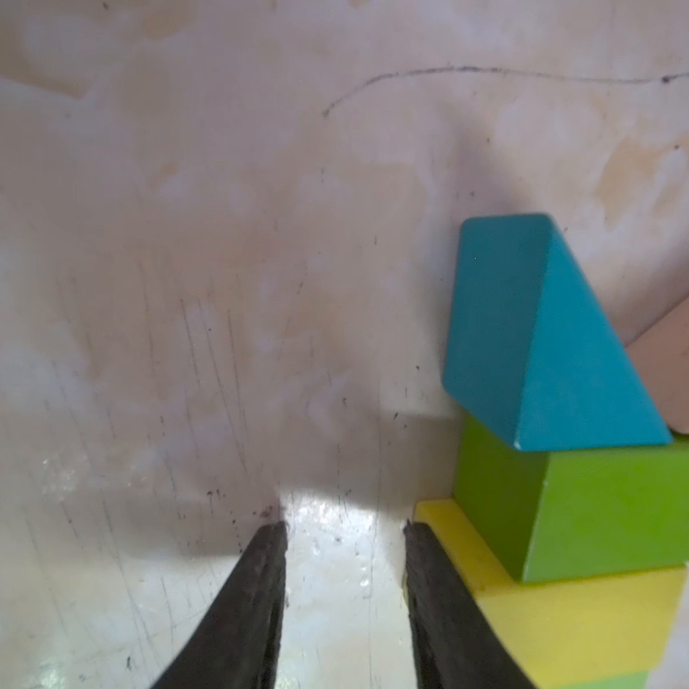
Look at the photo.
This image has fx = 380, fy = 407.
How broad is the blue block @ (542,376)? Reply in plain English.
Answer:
That'd be about 35 mm.
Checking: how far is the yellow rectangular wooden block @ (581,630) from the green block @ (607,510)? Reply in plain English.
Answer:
They're about 30 mm apart.
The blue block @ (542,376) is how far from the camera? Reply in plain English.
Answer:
Looks like 72 mm.
